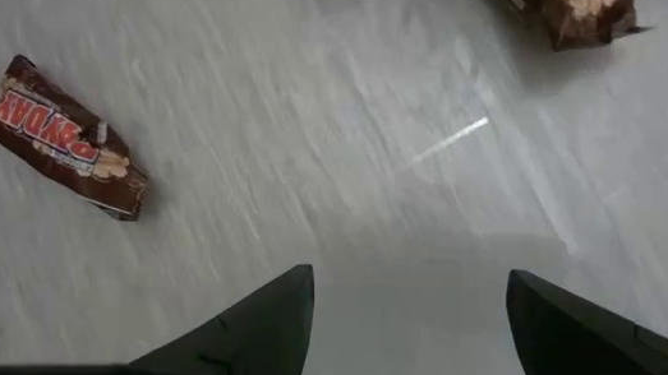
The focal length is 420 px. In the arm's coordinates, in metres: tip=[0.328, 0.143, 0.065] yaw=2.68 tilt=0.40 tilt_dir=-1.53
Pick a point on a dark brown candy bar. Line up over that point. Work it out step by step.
Dark brown candy bar: at (37, 121)
Where the gripper would land: (432, 254)
Gap right in the picture ≈ -0.160 m
Gap up in the picture ≈ 0.054 m
Picture right, in the arm's axes = (cos(yaw), sin(yaw)) = (cos(2.68), sin(2.68)) = (-0.895, 0.445)
Picture up, in the arm's axes = (-sin(yaw), cos(yaw)) = (-0.445, -0.895)
Move = gap right * picture right + gap up * picture up = -0.160 * (-0.895, 0.445) + 0.054 * (-0.445, -0.895) = (0.119, -0.120) m
New position = tip + move = (0.328, 0.143) + (0.119, -0.120) = (0.447, 0.023) m
Distance to move = sqrt(0.119^2 + (-0.120)^2) = 0.169 m
Lined up to begin with (within 0.02 m)? 0.169 >= 0.02, so no
